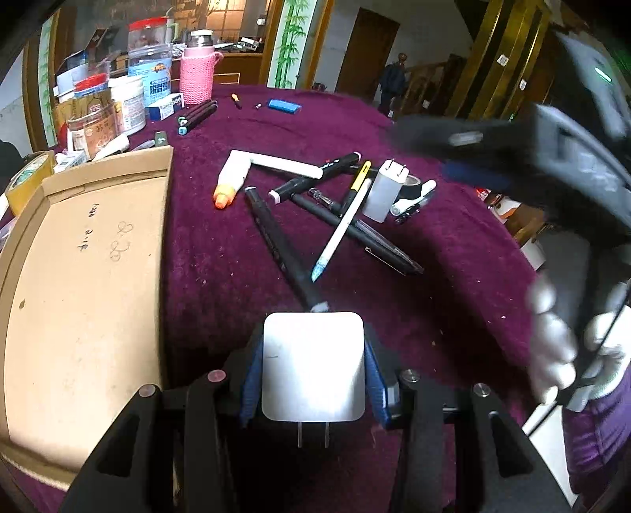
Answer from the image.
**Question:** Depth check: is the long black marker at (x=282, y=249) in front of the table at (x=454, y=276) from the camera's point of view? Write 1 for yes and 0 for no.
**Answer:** 1

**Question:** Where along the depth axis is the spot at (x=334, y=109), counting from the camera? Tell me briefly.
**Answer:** The camera is separated from the spot at (x=334, y=109) by 53.7cm.

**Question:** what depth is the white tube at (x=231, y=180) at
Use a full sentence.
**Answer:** The camera sees the white tube at (x=231, y=180) at a depth of 22.1cm.

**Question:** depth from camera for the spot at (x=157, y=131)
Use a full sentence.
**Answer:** In this image, the depth of the spot at (x=157, y=131) is roughly 30.9cm.

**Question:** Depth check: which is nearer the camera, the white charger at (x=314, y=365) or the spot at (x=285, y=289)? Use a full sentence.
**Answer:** From the camera's viewpoint, the closer of the white charger at (x=314, y=365) and the spot at (x=285, y=289) is the white charger at (x=314, y=365).

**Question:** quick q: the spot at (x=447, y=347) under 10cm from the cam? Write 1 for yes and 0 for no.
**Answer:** 0

